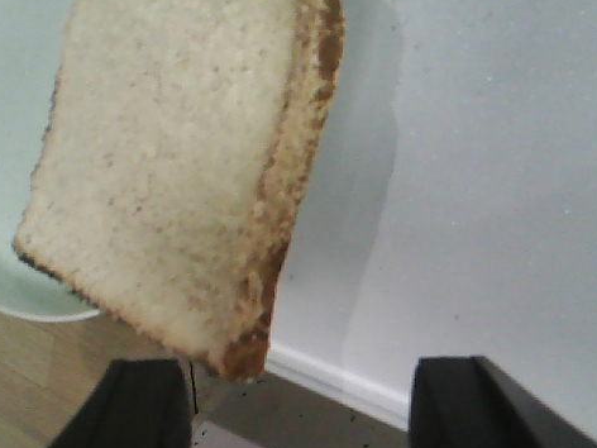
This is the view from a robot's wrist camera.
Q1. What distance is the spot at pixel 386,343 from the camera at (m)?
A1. 0.186 m

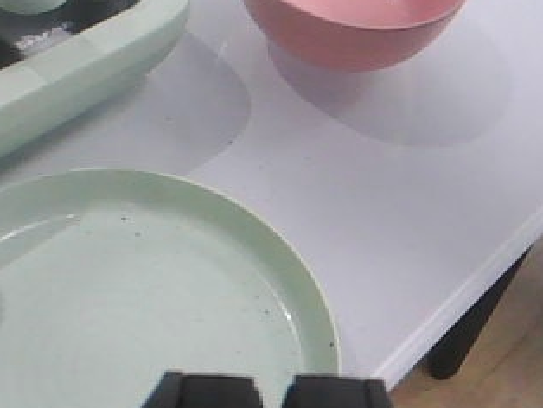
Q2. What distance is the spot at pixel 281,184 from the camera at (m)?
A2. 0.437 m

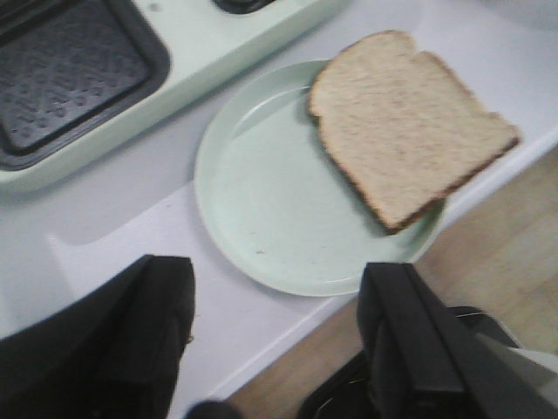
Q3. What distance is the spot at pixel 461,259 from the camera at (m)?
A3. 1.097 m

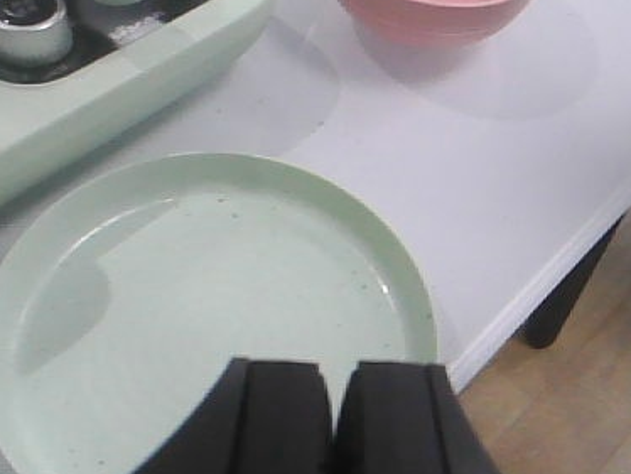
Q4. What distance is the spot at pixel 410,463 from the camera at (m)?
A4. 0.089 m

